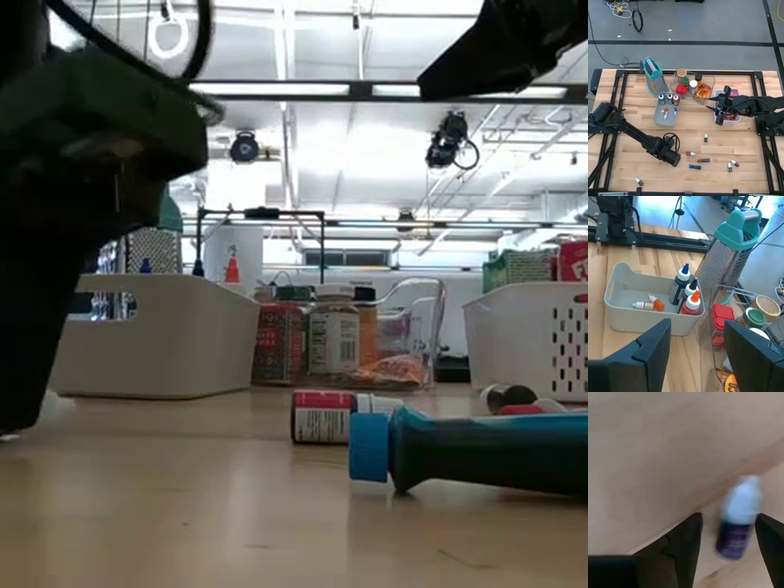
Give me the depth of the small vial located at (740, 508). I need it in centimeters. Answer: roughly 10.7 cm
Report the horizontal and vertical correction that brings the gripper in line with the small vial located at (740, 508). I need it in centimeters. Answer: 0.6 cm right / 0.9 cm up
